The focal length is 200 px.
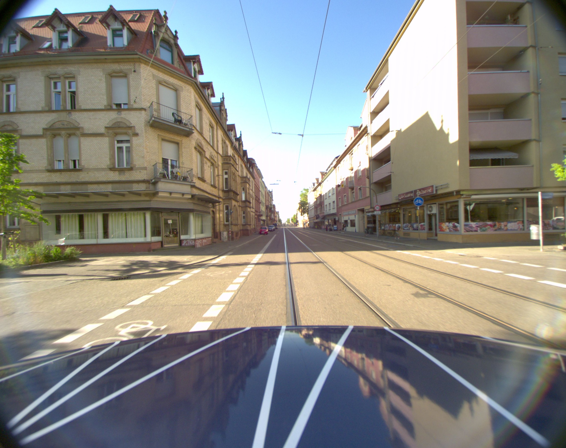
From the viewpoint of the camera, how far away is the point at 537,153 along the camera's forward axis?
11.7 m

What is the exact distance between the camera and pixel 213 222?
64.1 ft

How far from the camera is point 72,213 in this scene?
12.5m

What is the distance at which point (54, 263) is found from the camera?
9.29 m

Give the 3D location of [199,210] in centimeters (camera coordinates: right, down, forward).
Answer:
(-658, -120, 1545)

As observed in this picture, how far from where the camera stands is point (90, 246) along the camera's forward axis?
12.4 metres

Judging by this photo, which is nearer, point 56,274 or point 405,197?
point 56,274

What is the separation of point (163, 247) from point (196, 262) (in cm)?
577

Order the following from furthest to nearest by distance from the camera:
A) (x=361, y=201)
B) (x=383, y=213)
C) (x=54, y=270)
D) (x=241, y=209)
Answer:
(x=241, y=209), (x=361, y=201), (x=383, y=213), (x=54, y=270)

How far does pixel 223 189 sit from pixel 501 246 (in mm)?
22167

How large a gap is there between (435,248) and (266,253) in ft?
33.3

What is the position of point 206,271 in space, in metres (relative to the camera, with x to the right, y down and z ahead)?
(-2.99, 1.75, 7.68)

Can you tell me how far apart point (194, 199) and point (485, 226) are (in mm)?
19606

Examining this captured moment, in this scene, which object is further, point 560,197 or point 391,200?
point 391,200

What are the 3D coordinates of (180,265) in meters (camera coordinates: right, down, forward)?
(-4.76, 1.78, 9.16)

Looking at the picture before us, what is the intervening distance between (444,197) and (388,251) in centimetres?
669

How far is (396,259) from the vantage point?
28.8 ft

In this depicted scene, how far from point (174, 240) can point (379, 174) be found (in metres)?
21.7

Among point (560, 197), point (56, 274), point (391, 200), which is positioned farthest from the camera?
point (391, 200)

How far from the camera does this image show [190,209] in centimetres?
1424

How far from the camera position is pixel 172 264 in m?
9.22

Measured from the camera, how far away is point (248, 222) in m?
31.0

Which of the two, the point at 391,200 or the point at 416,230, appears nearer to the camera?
the point at 416,230
